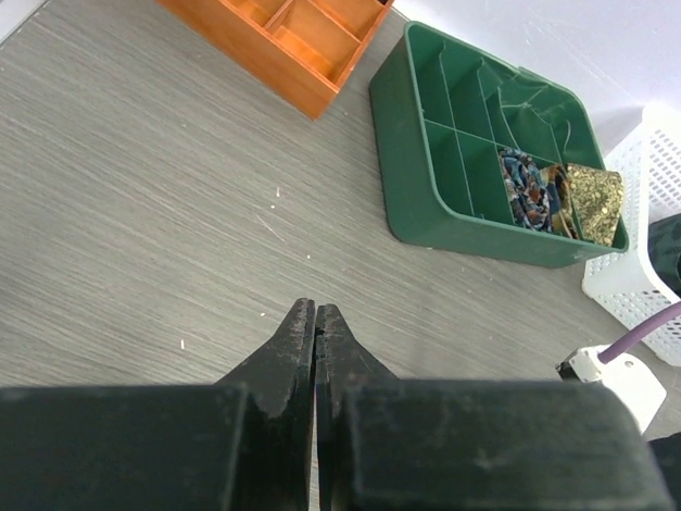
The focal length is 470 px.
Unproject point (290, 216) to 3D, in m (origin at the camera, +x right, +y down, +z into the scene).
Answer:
(-0.046, -0.035, 0.429)

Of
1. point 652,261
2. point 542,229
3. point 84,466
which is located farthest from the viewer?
point 652,261

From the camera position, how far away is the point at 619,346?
1.004 feet

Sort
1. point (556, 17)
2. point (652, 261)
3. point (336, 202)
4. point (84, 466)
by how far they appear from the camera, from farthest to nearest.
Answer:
point (652, 261)
point (556, 17)
point (336, 202)
point (84, 466)

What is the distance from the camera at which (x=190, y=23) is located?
1.457ft

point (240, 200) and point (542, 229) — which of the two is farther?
point (542, 229)

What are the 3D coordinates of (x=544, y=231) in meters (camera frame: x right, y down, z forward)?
(0.220, -0.026, 0.516)

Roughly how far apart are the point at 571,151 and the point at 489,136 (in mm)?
175

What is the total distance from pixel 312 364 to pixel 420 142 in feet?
1.237

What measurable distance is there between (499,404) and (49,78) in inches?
16.95

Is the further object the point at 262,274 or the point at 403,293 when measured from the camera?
the point at 403,293

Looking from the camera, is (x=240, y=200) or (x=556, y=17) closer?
(x=240, y=200)

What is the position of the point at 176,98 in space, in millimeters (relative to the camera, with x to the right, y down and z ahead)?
(-147, -140, 412)

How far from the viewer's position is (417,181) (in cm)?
44.1

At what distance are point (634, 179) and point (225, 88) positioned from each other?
0.537 metres

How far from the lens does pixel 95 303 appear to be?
1.042ft

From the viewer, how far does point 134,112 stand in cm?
38.6

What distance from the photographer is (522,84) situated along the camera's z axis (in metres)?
0.606

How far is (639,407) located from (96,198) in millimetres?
399

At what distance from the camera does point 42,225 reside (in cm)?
31.8

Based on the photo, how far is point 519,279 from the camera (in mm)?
568

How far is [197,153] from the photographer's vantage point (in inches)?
15.85

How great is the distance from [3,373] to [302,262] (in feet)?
0.764
